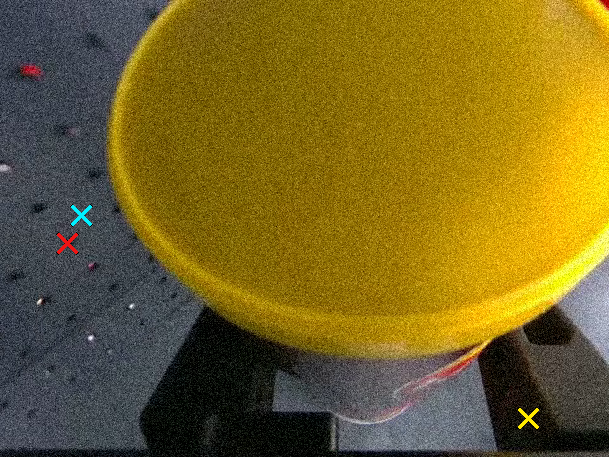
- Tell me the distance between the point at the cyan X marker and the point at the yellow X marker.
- 8 in.
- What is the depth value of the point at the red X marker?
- 9 in.
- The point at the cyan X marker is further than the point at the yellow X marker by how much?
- 6 in.
